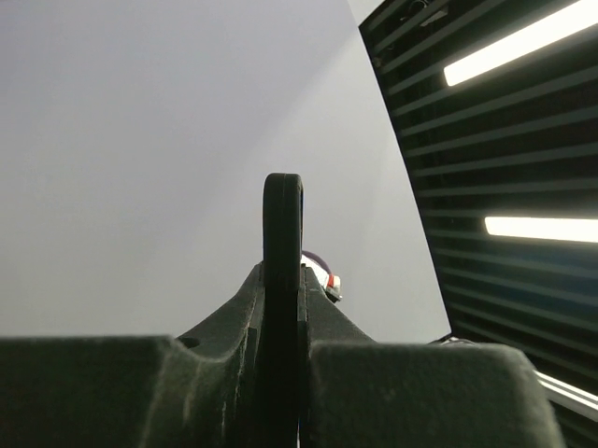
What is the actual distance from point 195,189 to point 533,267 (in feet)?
7.136

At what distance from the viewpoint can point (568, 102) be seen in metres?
1.698

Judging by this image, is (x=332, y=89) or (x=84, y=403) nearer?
(x=84, y=403)

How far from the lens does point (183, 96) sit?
0.746m

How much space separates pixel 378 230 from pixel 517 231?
1612mm

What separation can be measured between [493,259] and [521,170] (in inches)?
26.22

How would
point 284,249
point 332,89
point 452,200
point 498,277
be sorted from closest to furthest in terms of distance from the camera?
point 284,249 → point 332,89 → point 498,277 → point 452,200

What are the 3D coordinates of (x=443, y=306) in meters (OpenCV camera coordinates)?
(0.383, 0.211, 0.984)

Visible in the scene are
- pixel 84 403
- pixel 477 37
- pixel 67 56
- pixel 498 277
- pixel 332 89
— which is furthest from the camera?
pixel 498 277

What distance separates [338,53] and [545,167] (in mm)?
1599

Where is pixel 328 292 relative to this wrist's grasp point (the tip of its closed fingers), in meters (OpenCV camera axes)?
(0.029, 0.036, 0.161)

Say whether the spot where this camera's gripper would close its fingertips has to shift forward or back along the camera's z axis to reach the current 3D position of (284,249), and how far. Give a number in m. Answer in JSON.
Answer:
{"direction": "back", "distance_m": 0.036}

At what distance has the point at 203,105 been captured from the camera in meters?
0.759

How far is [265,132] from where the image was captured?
2.644 ft

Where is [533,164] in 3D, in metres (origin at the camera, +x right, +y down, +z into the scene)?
(1.262, -0.348, 1.974)

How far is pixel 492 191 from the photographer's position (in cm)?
225.0

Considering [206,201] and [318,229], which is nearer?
[206,201]

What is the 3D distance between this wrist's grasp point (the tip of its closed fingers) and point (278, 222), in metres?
0.041

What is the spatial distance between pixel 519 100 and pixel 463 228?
99.3 centimetres

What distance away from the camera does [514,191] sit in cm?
210.0

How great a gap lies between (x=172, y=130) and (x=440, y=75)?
2.045 m

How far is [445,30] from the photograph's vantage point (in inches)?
80.96

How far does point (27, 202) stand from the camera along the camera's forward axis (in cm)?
65.8

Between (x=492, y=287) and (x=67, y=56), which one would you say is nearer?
(x=67, y=56)

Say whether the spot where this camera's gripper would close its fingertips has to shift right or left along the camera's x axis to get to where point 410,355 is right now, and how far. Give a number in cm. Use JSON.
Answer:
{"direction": "right", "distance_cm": 1.6}

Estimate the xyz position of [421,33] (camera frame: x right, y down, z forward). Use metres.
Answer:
(0.752, -1.222, 2.266)

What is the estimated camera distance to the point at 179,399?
1.35 inches
